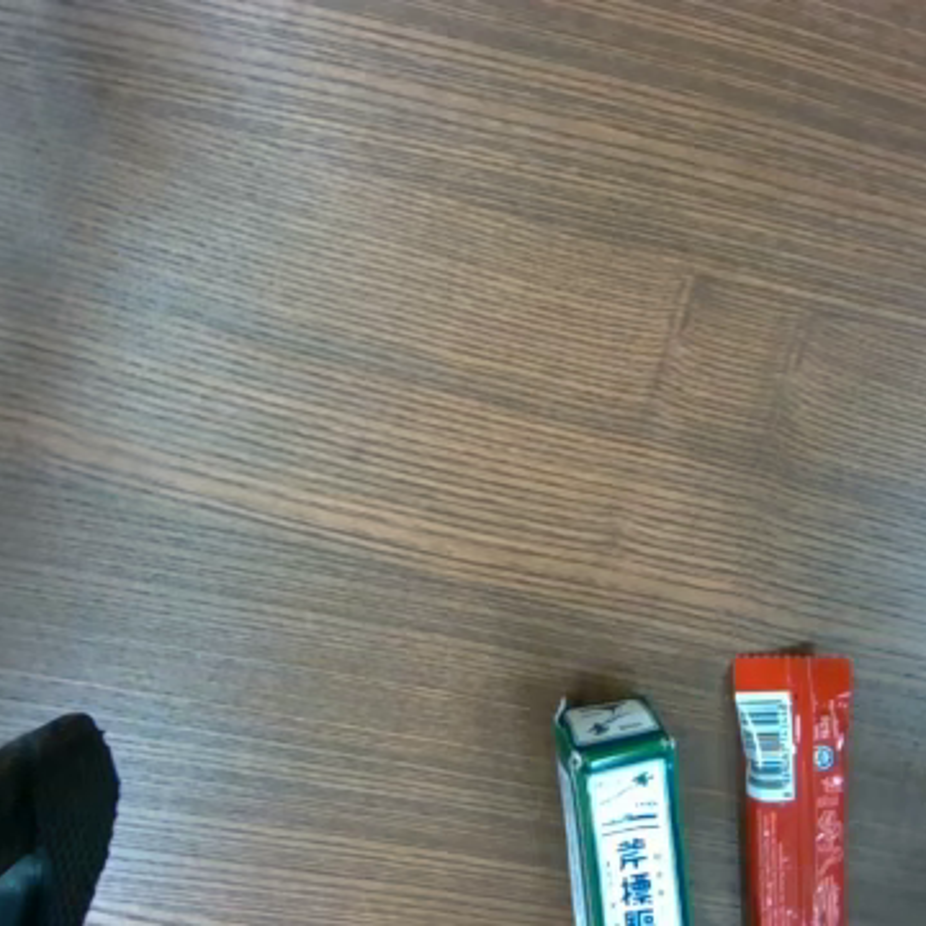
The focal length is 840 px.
In the comparison of the green box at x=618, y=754 and the red stick pack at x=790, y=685, the gripper's nearest is the green box.
